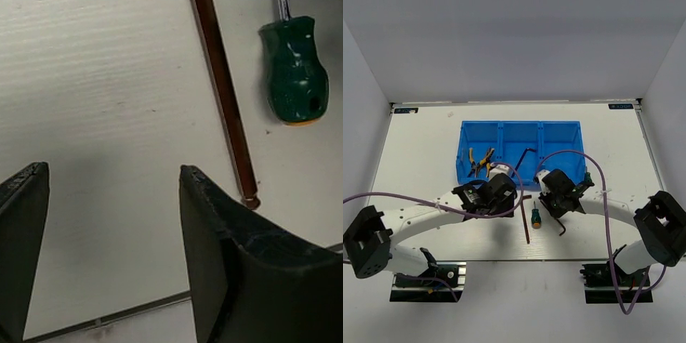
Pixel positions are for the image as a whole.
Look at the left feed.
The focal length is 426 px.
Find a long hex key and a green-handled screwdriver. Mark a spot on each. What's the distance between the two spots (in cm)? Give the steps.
Long hex key: pixel (216, 47), depth ≈ 24.0 cm
Green-handled screwdriver: pixel (294, 69), depth ≈ 23.3 cm
Difference across the image ≈ 4.4 cm
Depth difference = 24.0 - 23.3 = 0.7 cm
Distance = √(difference across the image² + depth difference²) = √(4.4² + 0.7²) = 4.5 cm
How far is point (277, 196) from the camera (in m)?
0.286
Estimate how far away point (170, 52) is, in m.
0.242
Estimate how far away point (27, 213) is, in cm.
11.9
